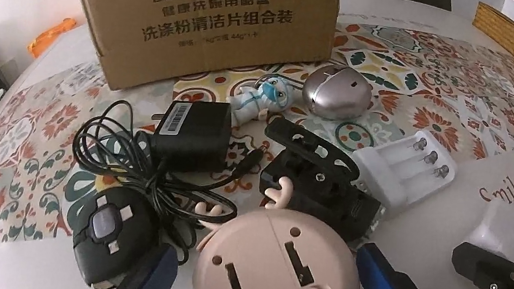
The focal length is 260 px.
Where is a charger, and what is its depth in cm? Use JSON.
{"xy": [193, 132], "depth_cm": 14.5}
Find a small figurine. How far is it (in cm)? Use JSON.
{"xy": [251, 103], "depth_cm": 18.3}
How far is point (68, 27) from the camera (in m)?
0.927
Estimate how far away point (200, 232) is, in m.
0.139
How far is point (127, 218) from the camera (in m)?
0.118
